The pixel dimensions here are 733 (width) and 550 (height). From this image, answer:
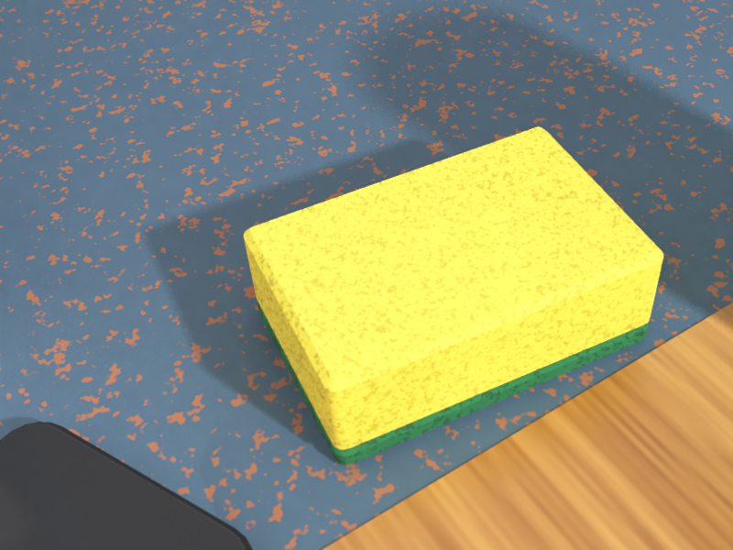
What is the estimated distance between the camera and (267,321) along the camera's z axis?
0.914ft

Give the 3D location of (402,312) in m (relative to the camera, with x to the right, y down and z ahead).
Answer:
(0.009, 0.009, 0.240)

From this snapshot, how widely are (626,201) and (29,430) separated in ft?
0.608

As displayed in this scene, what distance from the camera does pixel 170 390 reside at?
0.888ft

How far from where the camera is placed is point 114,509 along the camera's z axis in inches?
9.31

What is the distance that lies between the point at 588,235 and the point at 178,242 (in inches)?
4.99

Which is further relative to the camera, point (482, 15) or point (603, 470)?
point (482, 15)

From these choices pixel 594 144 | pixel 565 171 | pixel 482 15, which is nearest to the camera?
pixel 565 171

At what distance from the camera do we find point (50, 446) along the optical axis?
0.250m

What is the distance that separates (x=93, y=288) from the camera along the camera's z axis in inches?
11.74

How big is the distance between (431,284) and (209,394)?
0.069 metres

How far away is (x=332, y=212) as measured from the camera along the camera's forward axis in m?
0.265

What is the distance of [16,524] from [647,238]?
16.7cm

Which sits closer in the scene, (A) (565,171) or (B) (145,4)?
(A) (565,171)

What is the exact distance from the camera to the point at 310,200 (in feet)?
1.047

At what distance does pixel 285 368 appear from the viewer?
10.77 inches

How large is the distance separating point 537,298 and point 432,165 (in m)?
0.055

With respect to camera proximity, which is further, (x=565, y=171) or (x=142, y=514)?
(x=565, y=171)

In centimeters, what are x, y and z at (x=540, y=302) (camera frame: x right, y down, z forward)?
(4.2, 0.7, 24.1)

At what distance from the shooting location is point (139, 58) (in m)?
0.379

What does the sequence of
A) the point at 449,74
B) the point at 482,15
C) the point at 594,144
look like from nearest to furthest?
the point at 594,144, the point at 449,74, the point at 482,15

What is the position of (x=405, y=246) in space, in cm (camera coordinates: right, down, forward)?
(1.0, -0.7, 25.5)

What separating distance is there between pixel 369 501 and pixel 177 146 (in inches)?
6.05
